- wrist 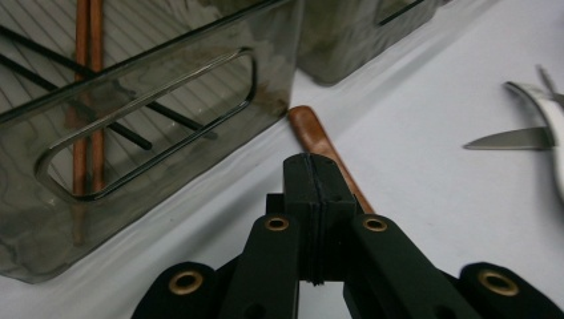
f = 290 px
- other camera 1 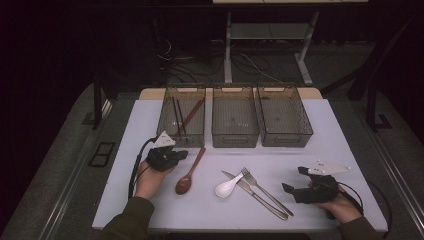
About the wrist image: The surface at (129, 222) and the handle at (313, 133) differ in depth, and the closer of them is the surface at (129, 222).
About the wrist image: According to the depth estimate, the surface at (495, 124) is 7.5 inches from the camera.
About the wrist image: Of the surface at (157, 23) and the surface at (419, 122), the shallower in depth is the surface at (419, 122).
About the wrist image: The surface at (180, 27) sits 8.6 inches from the camera.
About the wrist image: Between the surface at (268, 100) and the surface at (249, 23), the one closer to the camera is the surface at (249, 23).
